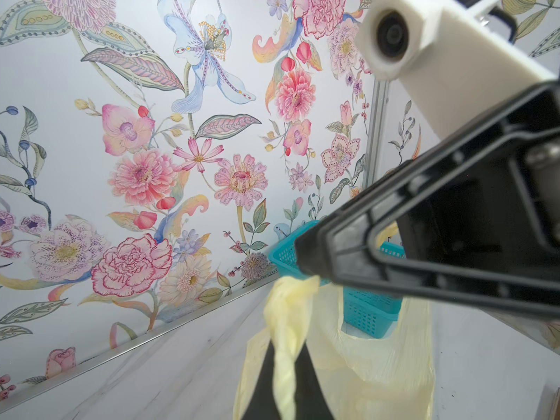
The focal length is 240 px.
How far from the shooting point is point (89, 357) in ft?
1.75

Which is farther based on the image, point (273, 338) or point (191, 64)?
point (191, 64)

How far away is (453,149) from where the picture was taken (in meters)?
0.07

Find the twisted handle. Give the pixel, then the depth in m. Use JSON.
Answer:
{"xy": [283, 345], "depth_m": 0.080}

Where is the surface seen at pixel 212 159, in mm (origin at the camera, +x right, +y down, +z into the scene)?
(-157, -112, 555)

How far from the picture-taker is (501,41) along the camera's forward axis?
0.264 ft

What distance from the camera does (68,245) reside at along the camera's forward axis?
0.46 m

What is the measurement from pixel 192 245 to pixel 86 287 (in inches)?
8.26

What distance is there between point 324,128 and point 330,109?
53 mm

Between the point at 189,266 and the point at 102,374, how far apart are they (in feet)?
0.79

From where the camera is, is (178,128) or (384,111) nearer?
(178,128)

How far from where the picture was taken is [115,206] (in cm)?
48.1

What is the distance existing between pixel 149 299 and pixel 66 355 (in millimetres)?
169

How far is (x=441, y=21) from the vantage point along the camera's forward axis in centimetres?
8.9

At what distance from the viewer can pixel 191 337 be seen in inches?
21.52

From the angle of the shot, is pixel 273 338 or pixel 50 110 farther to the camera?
pixel 50 110

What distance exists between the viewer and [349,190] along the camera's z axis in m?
0.86

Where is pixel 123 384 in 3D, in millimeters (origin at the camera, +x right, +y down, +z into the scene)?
(-296, 310, 466)
